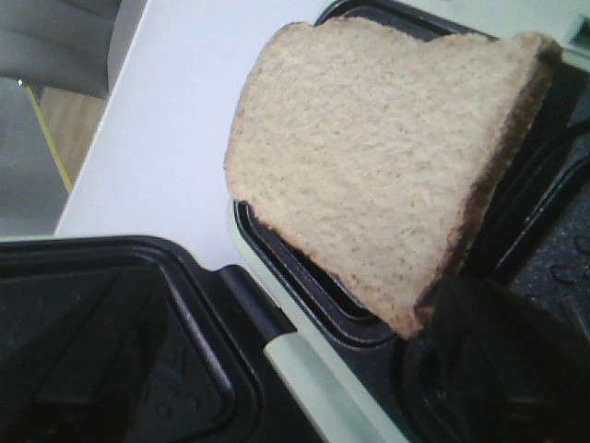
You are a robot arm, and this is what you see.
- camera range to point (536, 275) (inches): 6
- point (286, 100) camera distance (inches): 8
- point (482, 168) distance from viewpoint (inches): 6
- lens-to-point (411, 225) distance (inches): 6
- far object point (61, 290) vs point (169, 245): point (169, 245)
